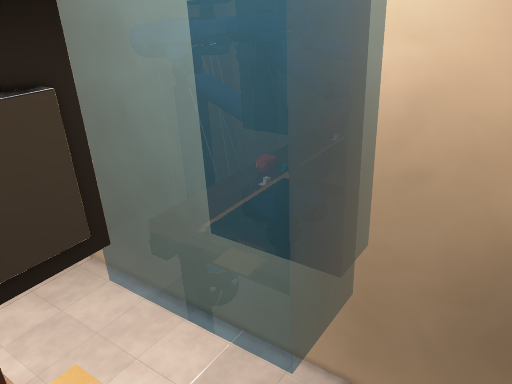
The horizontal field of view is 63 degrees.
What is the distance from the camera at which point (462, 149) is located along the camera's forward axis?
113.2cm

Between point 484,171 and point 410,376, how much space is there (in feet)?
2.725

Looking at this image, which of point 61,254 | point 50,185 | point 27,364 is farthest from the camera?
point 27,364

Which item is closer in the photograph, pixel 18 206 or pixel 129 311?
pixel 18 206

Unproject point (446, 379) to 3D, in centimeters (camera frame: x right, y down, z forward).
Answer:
(65.3, 64.2, 143.7)

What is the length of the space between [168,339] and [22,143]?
5.865 feet

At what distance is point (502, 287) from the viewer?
120.8cm

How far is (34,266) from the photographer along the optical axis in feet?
1.439

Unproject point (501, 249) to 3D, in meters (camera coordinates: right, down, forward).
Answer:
(0.685, 0.160, 1.170)

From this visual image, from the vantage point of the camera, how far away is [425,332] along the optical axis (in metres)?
1.416

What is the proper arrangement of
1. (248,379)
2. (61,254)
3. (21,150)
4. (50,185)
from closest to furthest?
(21,150)
(50,185)
(61,254)
(248,379)

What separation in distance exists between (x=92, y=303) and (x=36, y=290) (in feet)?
1.281

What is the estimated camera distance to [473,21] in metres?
1.010

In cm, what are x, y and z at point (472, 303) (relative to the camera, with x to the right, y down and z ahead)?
(66.0, 34.0, 127.9)

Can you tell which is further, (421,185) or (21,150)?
(421,185)

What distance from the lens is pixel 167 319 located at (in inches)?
83.14

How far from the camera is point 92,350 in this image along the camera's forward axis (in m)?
1.945

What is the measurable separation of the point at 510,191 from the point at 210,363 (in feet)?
4.491

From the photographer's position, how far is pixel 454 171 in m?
1.166

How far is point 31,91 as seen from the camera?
0.374m

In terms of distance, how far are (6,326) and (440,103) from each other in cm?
221.6

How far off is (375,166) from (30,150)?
3.557 ft
